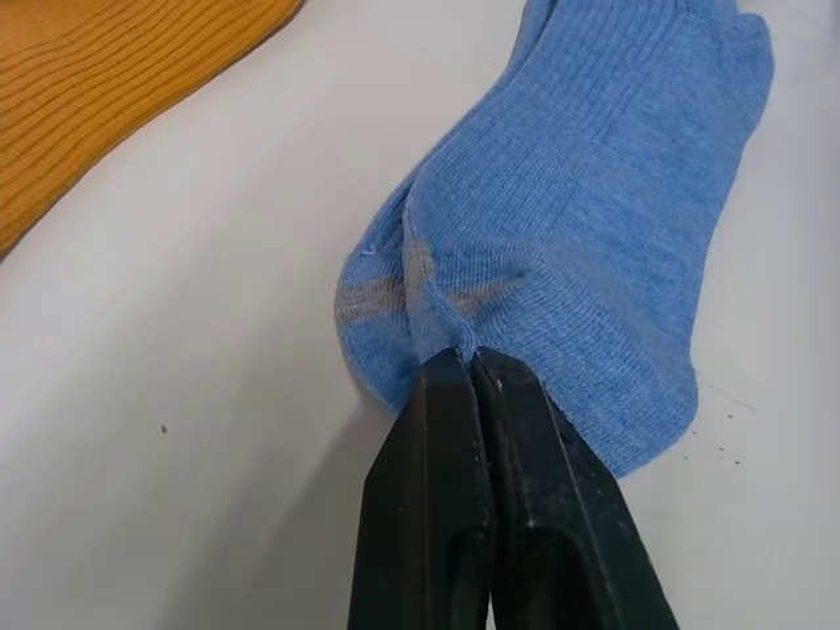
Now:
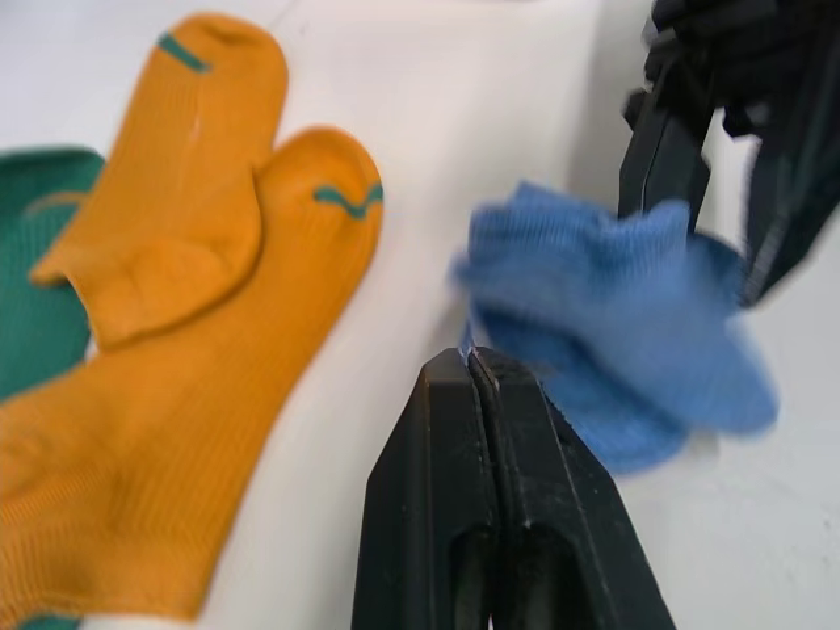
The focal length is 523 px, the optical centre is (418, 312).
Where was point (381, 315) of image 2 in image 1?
[286, 76]
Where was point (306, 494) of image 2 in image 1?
[124, 245]
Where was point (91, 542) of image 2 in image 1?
out of view
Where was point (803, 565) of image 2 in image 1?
[706, 444]
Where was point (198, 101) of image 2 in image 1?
out of view
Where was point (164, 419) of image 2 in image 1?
out of view
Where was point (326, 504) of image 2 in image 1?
[149, 263]
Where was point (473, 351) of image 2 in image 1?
on the gripper
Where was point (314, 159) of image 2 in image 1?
out of view
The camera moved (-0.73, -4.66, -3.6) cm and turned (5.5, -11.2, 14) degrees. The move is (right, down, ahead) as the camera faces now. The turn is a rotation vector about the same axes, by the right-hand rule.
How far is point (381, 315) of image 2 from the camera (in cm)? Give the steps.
In image 1: (286, 76)
Lens distortion: small
With the camera's turn undone = (286, 76) rotated by (-5.5, 11.2, -14) degrees = (350, 165)
Disparity in y = 165 - 315 = -150 px
Pixels from centre = 165 - 312 = -147 px
Depth = (focal length * move down - pixels from centre * move ahead) / disparity = (523 * (-4.66) - (-147) * (-3.6)) / (-150) = (-2437.18 - 529.2) / (-150) = -2966.38 / (-150) = 19.8 cm
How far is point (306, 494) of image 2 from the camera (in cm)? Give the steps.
In image 1: (124, 245)
Lens distortion: small
With the camera's turn undone = (124, 245) rotated by (-5.5, 11.2, -14) degrees = (245, 354)
Disparity in y = 354 - 494 = -140 px
Pixels from centre = 354 - 312 = 42 px
Depth = (focal length * move down - pixels from centre * move ahead) / disparity = (523 * (-4.66) - 42 * (-3.6)) / (-140) = (-2437.18 - (-151.2)) / (-140) = -2285.98 / (-140) = 16.3 cm
